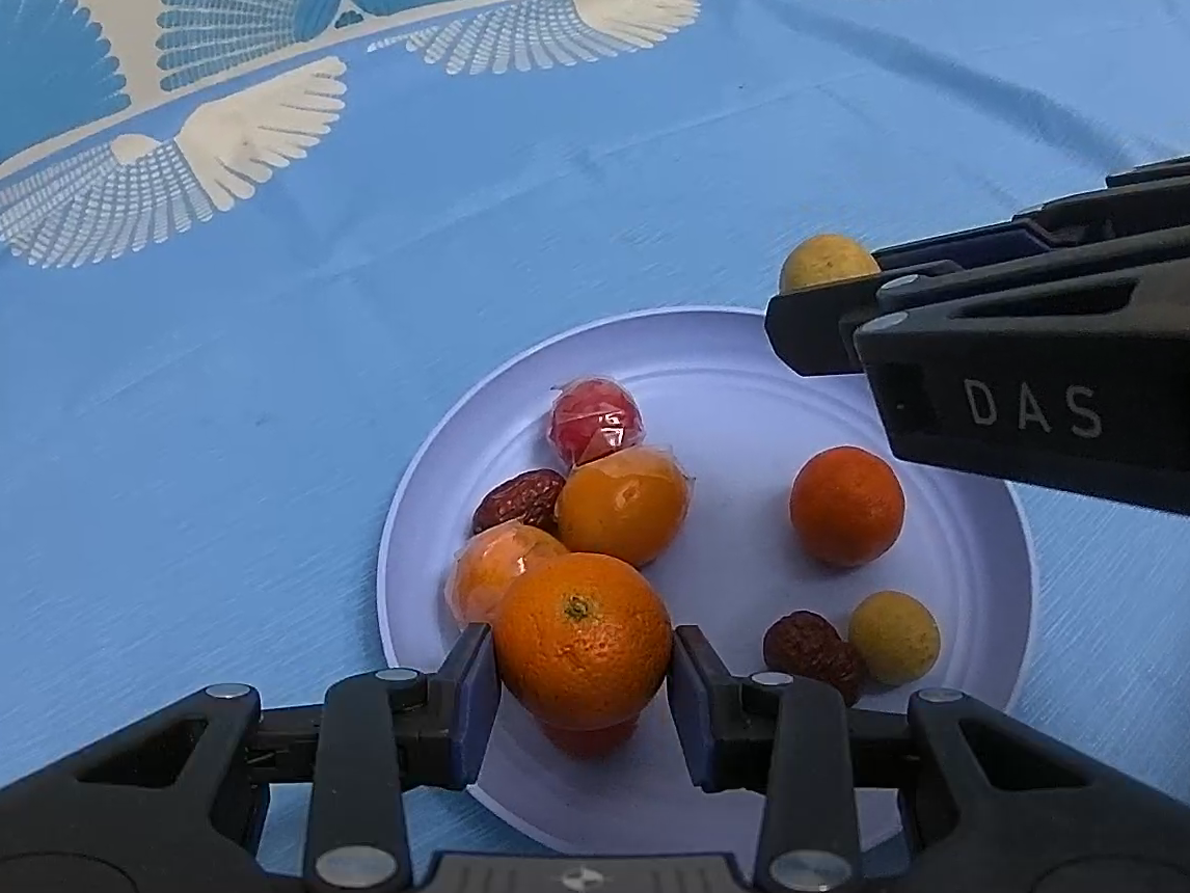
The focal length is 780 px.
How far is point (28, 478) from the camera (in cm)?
28.8
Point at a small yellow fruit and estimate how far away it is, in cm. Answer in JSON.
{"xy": [896, 634], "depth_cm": 20.1}
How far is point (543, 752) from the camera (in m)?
0.205
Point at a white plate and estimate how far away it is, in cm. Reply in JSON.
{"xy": [705, 377], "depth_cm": 28.7}
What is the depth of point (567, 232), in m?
0.361
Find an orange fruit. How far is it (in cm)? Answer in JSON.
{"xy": [585, 644], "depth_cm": 13.8}
